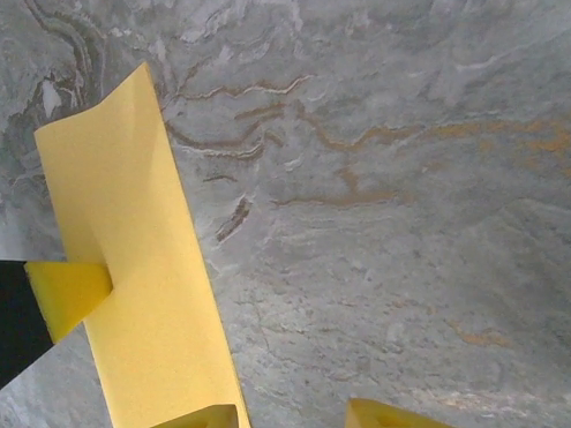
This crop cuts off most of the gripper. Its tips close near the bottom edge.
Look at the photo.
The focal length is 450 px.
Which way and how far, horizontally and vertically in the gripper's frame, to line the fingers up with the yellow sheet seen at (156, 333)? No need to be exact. 6 centimetres to the left and 6 centimetres down
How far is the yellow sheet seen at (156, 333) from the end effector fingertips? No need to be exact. 14 centimetres
